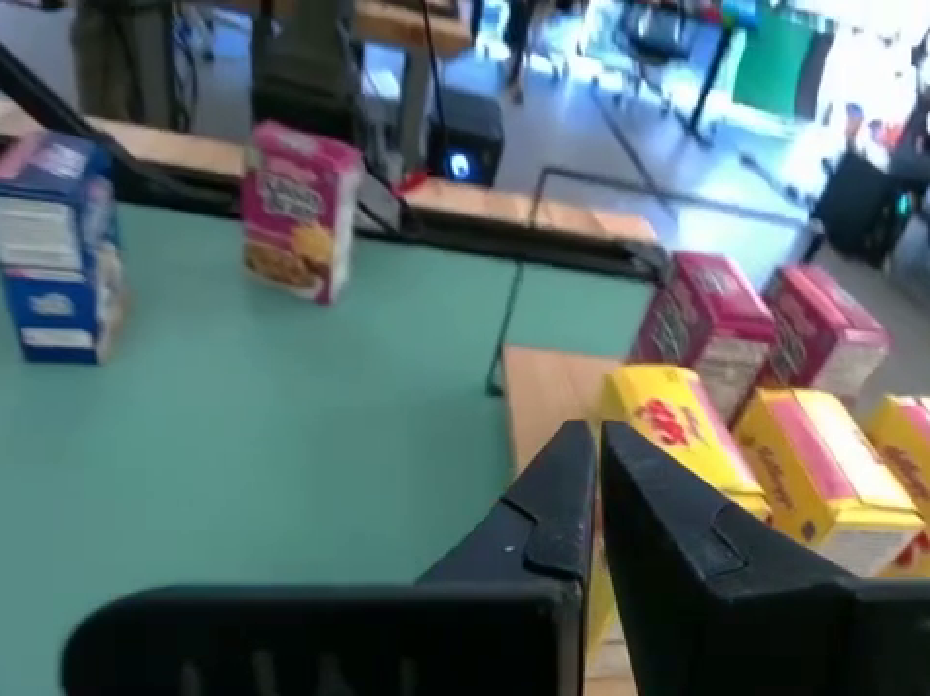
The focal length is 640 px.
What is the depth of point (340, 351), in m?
0.473
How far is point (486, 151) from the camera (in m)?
2.021
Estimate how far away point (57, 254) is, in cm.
35.3
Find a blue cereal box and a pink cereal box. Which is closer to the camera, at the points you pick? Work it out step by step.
Blue cereal box: pixel (47, 192), depth ≈ 33.5 cm
Pink cereal box: pixel (303, 168), depth ≈ 45.2 cm
Depths: 33.5 < 45.2
Answer: blue cereal box
